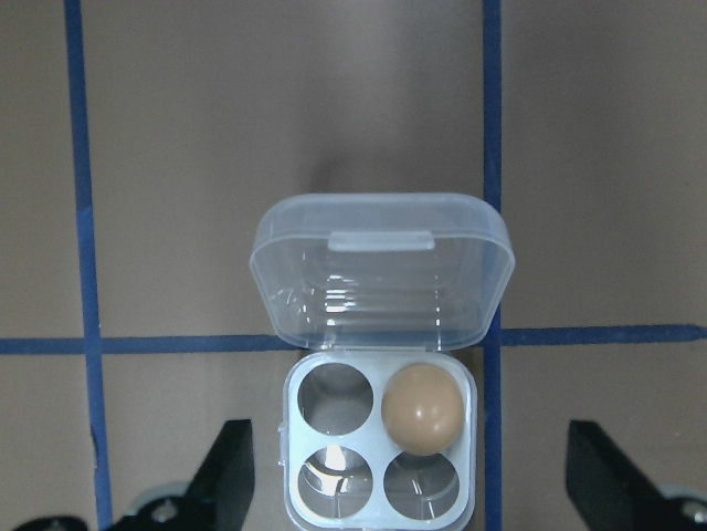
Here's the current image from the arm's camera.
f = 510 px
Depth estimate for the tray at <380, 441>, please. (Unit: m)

0.274

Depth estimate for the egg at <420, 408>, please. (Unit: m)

0.245

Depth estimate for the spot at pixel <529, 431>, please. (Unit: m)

0.304

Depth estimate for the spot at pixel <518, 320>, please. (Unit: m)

0.298

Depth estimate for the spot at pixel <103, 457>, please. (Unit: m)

0.315

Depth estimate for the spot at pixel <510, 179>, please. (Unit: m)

0.291

